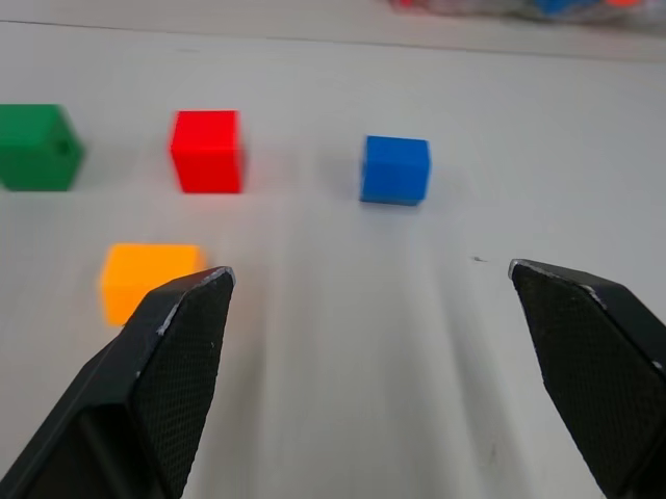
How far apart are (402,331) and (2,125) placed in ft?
0.650

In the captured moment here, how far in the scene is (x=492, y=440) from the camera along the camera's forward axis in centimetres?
14.3

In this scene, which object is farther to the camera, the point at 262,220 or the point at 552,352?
the point at 262,220

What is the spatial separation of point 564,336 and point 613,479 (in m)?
0.025

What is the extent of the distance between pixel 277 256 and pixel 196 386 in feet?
0.367

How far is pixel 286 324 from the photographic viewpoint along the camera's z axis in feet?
0.540

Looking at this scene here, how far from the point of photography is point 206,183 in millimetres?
198

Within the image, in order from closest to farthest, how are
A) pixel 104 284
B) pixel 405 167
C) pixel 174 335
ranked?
pixel 174 335 → pixel 104 284 → pixel 405 167

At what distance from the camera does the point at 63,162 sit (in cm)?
19.3

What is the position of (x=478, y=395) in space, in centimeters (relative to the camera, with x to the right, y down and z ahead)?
(5.5, 5.7, 15.3)

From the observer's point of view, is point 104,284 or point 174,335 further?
point 104,284

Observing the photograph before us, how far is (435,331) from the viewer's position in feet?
0.555

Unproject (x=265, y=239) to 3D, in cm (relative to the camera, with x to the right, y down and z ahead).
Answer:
(-3.2, -0.3, 19.1)

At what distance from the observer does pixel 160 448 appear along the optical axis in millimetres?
62

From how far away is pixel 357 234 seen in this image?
19.8 centimetres

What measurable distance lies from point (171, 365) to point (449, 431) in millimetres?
114

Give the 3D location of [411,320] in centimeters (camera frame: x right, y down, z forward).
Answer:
(3.3, 3.1, 17.1)

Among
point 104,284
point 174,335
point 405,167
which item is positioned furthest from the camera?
point 405,167

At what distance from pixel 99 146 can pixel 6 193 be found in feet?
0.162

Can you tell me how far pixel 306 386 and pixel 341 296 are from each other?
0.042 m

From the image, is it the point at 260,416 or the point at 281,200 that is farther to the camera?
the point at 281,200

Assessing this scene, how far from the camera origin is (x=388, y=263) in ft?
0.619

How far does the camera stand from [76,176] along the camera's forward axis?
0.207 meters
